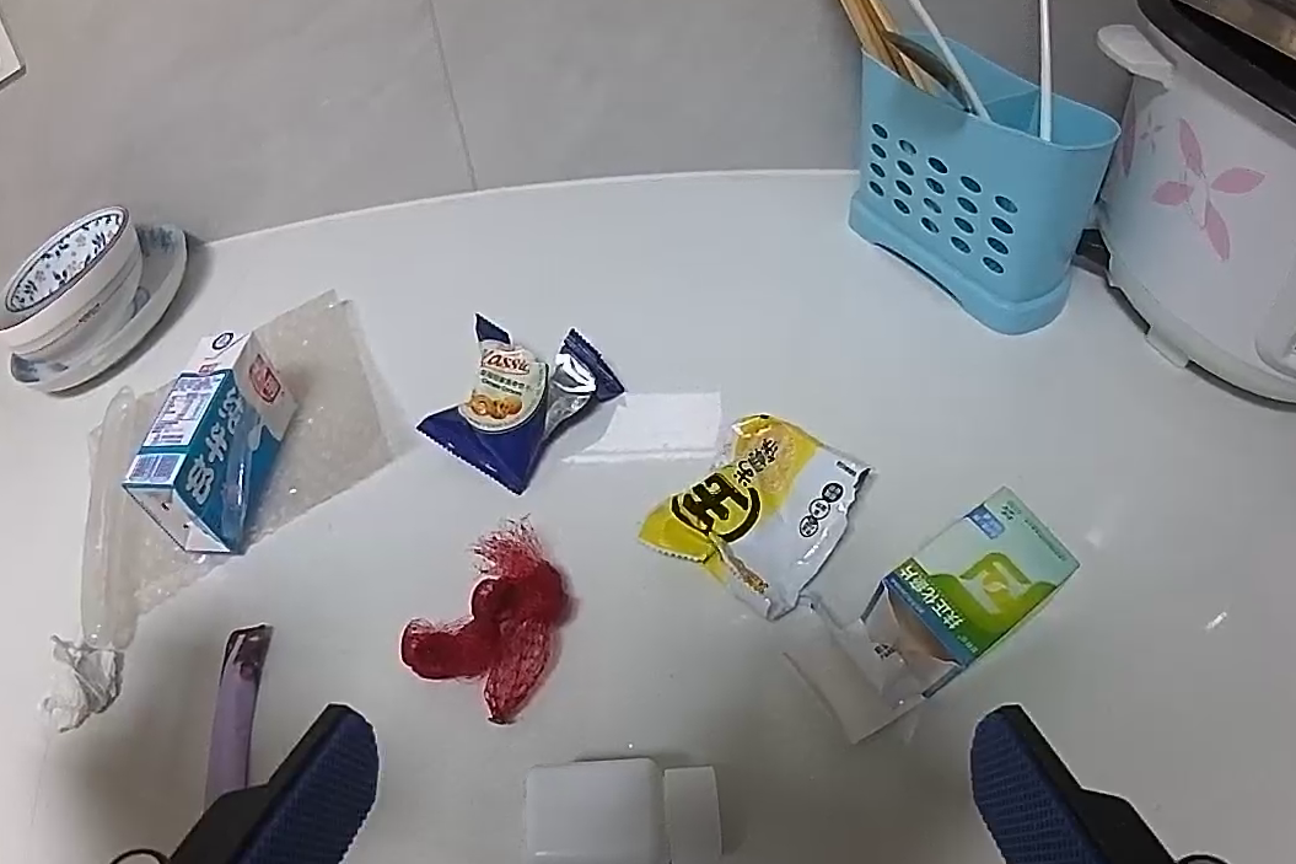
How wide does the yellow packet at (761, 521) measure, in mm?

The span of the yellow packet at (761, 521) from edge to edge is 65 millimeters.

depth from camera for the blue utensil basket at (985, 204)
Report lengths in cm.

Along the camera's viewing axis, the blue utensil basket at (985, 204) is 37.6 centimeters out.

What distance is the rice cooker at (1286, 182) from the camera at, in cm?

From the lens, the rice cooker at (1286, 182) is about 26.2 centimeters away.

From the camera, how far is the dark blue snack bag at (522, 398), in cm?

From the lens, the dark blue snack bag at (522, 398) is about 36.8 centimeters away.

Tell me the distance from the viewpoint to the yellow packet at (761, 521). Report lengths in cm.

From the lens, the yellow packet at (761, 521) is about 34.6 centimeters away.

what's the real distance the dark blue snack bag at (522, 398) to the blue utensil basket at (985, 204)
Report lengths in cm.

distance from the dark blue snack bag at (522, 398) to the blue utensil basket at (985, 204) is roughly 27.5 centimeters

